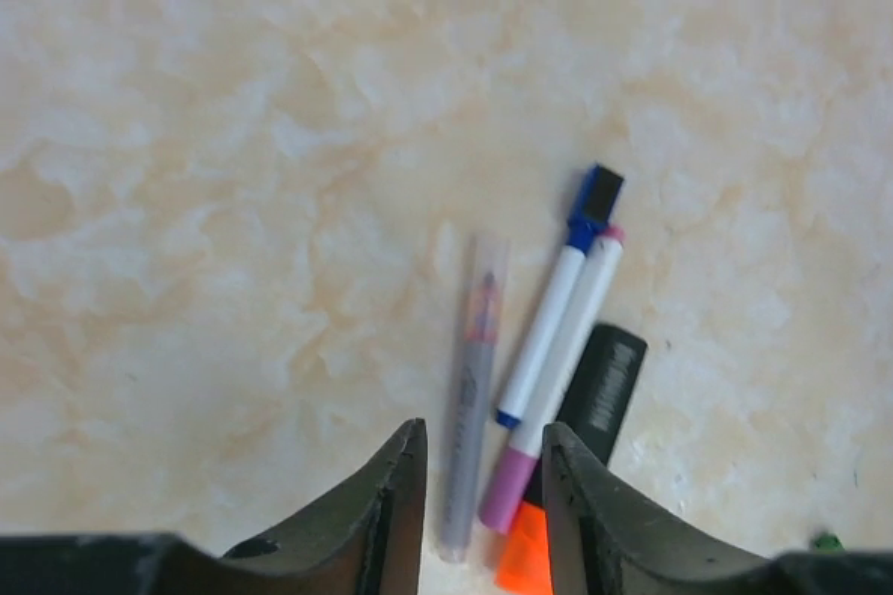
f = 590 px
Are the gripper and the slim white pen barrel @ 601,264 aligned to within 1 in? no
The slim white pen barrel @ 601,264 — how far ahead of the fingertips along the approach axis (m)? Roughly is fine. 0.09 m
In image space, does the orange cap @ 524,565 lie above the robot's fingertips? no
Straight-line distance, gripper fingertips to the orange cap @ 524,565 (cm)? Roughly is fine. 8 cm
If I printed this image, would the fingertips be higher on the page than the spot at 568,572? yes
